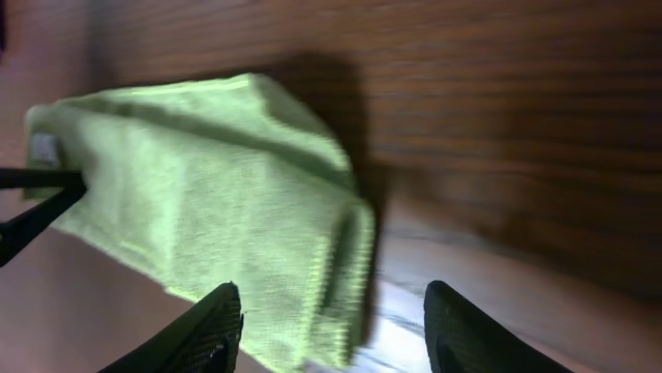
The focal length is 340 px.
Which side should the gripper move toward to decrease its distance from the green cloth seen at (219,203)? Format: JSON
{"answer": "left"}
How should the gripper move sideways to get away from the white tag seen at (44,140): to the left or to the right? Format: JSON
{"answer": "right"}
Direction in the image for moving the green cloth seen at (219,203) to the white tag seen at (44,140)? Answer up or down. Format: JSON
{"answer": "up"}
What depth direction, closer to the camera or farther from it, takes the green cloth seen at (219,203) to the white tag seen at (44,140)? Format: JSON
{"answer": "farther"}
